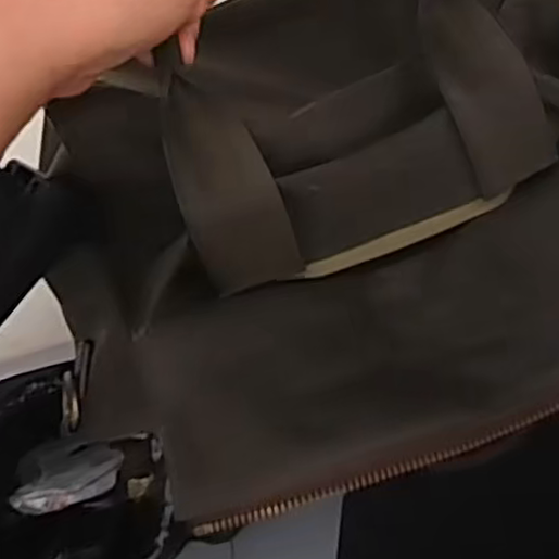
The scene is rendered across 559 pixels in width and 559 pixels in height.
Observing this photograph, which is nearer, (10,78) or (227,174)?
(10,78)

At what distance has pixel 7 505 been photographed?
38.70 inches

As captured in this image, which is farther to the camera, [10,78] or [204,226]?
[204,226]

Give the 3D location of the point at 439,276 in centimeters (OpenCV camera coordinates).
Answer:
(6.8, -0.2, 30.9)

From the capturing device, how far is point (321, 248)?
0.294 meters

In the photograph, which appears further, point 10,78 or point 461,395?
point 461,395

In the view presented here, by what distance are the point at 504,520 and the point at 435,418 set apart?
30.6cm

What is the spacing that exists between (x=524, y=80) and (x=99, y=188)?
6.53 inches

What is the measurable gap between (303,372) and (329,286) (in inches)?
1.59

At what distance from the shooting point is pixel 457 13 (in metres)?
0.266

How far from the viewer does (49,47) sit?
22.2 cm

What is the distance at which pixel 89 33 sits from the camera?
0.225 m

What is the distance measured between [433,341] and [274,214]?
86mm

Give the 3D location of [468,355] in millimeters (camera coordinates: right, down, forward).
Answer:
(76, 29, 296)

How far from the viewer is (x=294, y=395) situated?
283mm

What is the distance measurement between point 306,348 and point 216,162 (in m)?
0.080

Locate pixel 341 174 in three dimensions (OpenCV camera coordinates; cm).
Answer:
(2.4, -4.0, 27.4)

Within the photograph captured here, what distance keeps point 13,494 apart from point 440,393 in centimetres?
82.0

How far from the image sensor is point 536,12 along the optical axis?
26.4 centimetres

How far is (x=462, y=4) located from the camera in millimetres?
266

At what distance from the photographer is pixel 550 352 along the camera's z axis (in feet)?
0.941
